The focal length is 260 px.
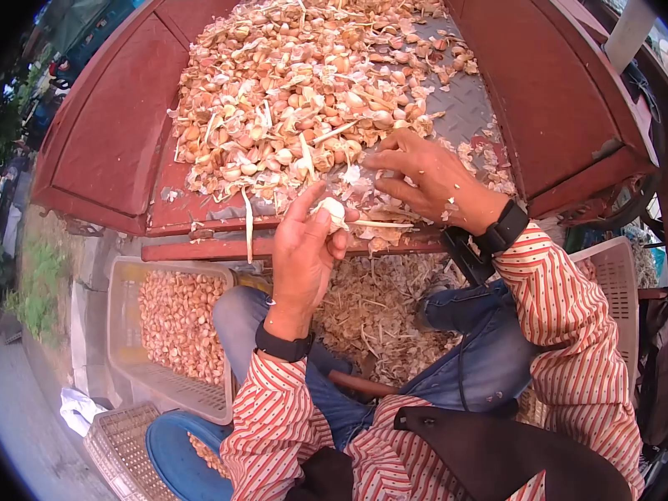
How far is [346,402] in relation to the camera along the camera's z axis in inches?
15.01

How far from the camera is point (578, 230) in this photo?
601mm

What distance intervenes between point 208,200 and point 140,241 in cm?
97.9

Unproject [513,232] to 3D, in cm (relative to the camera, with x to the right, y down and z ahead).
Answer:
(16.1, -1.8, 19.0)

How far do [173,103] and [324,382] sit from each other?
2.096 feet

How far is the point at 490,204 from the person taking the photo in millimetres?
200

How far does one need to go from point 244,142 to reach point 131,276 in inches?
29.94

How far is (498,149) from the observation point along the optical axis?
318 mm

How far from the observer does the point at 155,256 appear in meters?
0.366

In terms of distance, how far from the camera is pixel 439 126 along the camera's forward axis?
13.50 inches

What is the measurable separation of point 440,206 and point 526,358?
228 mm

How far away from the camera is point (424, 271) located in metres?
0.658

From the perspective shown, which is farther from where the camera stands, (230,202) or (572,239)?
(572,239)

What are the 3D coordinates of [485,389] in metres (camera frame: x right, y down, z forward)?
(0.205, 0.191, 0.268)

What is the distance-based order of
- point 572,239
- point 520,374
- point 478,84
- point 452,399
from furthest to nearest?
point 572,239, point 478,84, point 452,399, point 520,374

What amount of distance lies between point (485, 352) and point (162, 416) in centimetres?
75.3

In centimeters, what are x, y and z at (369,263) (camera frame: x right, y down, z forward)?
(9.0, 3.4, 65.5)

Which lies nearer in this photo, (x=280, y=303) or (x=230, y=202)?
(x=280, y=303)

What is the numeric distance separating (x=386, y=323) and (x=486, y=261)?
44.2 centimetres

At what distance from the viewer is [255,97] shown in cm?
37.8

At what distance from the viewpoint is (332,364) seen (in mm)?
589

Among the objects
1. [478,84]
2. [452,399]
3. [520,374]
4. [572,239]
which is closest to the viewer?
[520,374]
